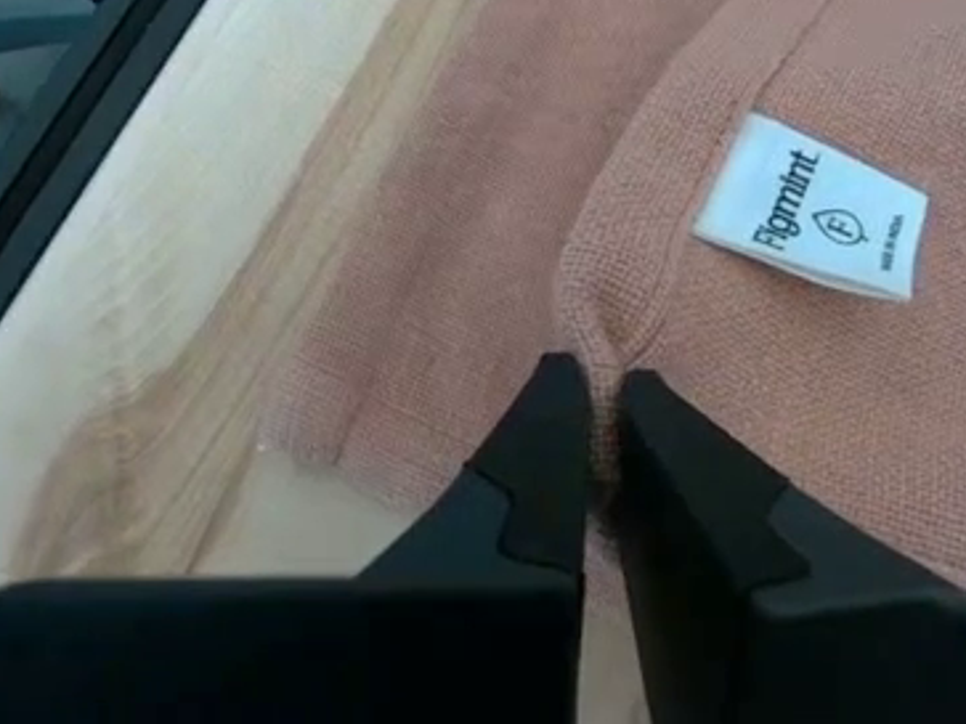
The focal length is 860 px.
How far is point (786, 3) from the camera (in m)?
0.156
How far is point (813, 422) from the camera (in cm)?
13.1
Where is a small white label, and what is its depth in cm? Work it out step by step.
Pixel: (810, 210)
Opposite edges: (721, 172), (915, 259)
Apparent size = √((915 − 721)² + (259 − 172)²) = 213 px
Real size ≈ 3.3 cm
Distance from the camera = focal length × real size / apparent size = 860 × 3.3 / 213 = 13.3 cm
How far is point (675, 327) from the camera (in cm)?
13.0
